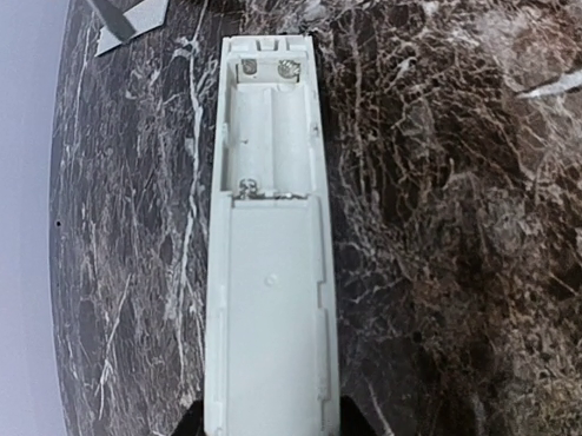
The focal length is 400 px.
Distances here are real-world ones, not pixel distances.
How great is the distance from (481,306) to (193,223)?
0.141m

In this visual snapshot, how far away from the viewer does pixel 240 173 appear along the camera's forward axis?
0.103 m

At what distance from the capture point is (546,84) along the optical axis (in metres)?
0.086

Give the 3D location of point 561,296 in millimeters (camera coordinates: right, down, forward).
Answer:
(66, 20, 83)

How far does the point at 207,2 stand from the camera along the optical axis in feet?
0.655

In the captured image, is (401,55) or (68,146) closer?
(401,55)

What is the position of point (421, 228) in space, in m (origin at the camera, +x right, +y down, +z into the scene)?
(0.037, 0.003, 0.112)

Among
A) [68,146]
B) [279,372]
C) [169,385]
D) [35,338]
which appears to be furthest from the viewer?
[35,338]

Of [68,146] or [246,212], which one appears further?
[68,146]

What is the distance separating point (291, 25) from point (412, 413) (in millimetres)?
148

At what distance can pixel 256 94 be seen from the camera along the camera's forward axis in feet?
0.375

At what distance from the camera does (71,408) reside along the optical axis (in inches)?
15.27

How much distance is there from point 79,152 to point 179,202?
22.0cm

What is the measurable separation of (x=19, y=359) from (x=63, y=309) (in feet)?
0.429

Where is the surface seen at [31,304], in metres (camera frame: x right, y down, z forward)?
(-0.339, 0.118, 0.447)

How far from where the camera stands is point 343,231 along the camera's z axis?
132 millimetres

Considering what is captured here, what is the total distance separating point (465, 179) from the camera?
0.103 metres

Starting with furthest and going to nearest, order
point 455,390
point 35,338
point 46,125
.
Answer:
point 46,125 > point 35,338 > point 455,390

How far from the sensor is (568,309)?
0.266 feet

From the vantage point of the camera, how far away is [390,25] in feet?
0.392

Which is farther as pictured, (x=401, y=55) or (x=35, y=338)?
(x=35, y=338)

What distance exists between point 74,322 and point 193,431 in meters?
0.349

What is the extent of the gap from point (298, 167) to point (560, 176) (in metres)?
0.067
